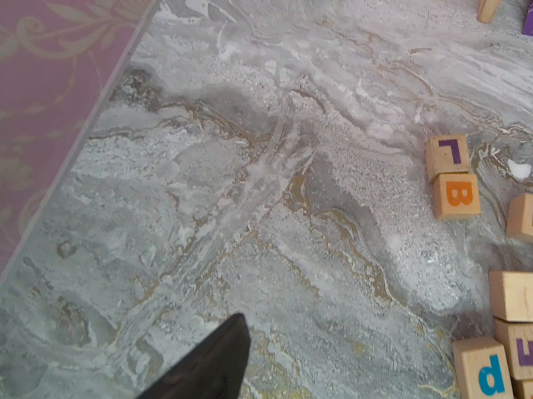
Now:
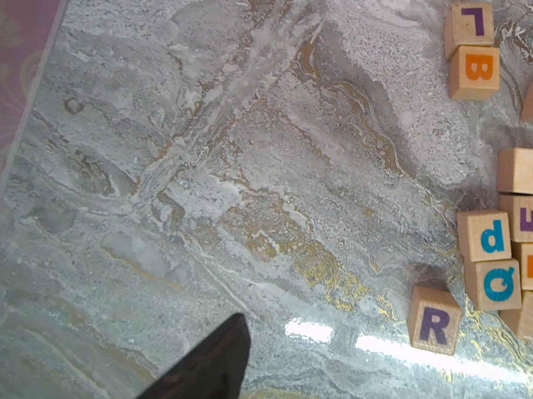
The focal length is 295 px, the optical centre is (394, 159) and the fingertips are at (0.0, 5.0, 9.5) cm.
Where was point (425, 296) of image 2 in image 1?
out of view
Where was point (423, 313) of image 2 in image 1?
out of view
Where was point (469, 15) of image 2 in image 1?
[446, 146]
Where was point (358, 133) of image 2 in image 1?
[347, 260]
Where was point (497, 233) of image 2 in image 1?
[495, 370]
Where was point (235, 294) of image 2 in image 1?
out of view
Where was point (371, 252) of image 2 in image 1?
[363, 397]
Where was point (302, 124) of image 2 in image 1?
[291, 254]
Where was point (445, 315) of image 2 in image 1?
out of view
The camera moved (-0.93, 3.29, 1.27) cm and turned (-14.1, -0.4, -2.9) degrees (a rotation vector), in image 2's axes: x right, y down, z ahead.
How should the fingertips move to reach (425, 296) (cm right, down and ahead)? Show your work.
Same point in image 1: out of view, so can't triangulate
Depth by eye ≈ 20.3 cm
Right of the camera ≈ 2.1 cm
Down from the camera ≈ 8.9 cm
Offset = (right, down, depth) - fingertips = (2.1, 8.9, 20.3) - (0.0, 5.0, 9.5) = (2.1, 3.9, 10.8) cm
If I closed now, would that point be between the fingertips? no
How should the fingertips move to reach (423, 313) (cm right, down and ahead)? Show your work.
Same point in image 1: out of view, so can't triangulate
Depth by eye ≈ 19.3 cm
Right of the camera ≈ 1.9 cm
Down from the camera ≈ 9.5 cm
Offset = (right, down, depth) - fingertips = (1.9, 9.5, 19.3) - (0.0, 5.0, 9.5) = (1.9, 4.5, 9.8) cm
If I closed now, would that point be between the fingertips? no
